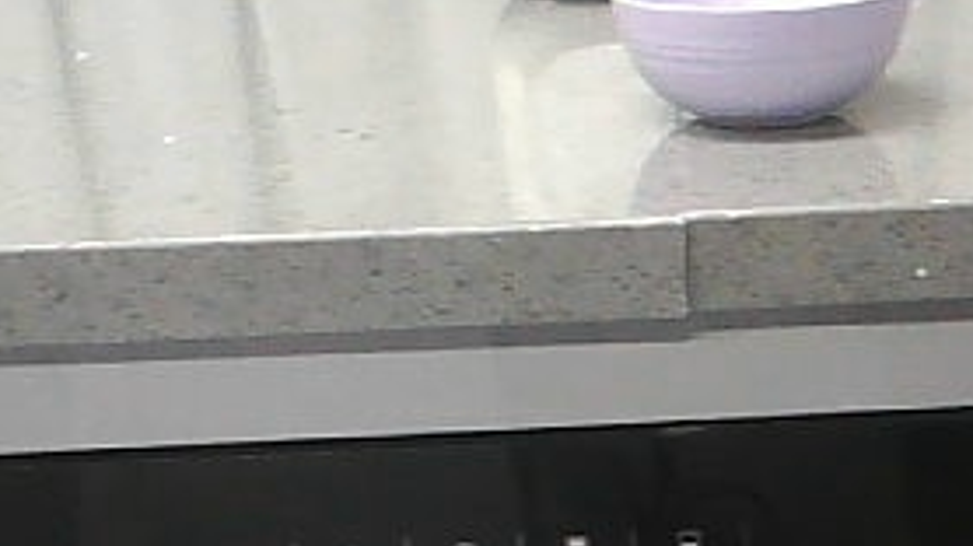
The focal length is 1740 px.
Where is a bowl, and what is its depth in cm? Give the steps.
Position in the image: (757, 43)
Opposite edges: (627, 50), (900, 34)
Apparent span = √((900 - 627)² + (50 - 34)²) = 273 px
Real span ≈ 11.7 cm
Distance from the camera = focal length · real span / apparent span = 1740 · 11.7 / 273 = 74.6 cm
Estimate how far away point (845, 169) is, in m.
0.707
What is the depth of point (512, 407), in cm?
70.6
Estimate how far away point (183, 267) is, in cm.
66.3
